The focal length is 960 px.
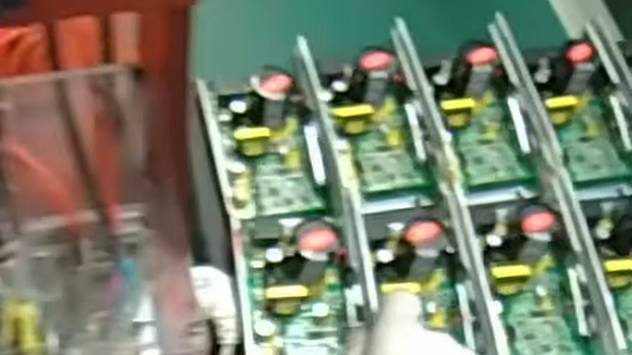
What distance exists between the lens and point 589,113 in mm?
712

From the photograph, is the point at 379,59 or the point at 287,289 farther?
the point at 379,59

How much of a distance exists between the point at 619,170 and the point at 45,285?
1.370ft

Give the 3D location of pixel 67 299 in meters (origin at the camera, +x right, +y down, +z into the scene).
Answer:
(-0.128, 0.063, 0.486)

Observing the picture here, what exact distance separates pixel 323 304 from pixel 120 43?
21.1cm

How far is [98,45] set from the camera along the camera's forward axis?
0.470m

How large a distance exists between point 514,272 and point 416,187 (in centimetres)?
9.5

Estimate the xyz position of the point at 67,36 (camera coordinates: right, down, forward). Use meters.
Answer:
(-0.120, -0.068, 0.462)

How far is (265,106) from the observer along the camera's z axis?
0.662 metres

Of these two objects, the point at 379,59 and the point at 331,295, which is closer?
the point at 331,295

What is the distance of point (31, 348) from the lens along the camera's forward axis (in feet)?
1.478

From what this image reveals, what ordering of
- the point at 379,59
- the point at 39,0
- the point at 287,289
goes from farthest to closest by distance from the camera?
the point at 379,59 → the point at 287,289 → the point at 39,0

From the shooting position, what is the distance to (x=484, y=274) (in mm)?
605

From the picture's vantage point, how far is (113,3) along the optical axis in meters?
0.338

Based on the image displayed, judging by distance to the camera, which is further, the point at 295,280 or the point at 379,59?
the point at 379,59

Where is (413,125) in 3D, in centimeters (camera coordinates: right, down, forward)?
(6.7, -3.5, 67.9)

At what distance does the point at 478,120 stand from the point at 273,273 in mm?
197

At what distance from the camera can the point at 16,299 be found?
1.525 ft

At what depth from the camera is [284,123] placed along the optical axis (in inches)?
26.73

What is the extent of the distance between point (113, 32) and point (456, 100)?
29.8 cm

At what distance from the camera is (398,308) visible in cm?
54.0

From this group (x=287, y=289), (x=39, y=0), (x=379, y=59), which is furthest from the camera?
(x=379, y=59)

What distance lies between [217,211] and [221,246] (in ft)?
0.086
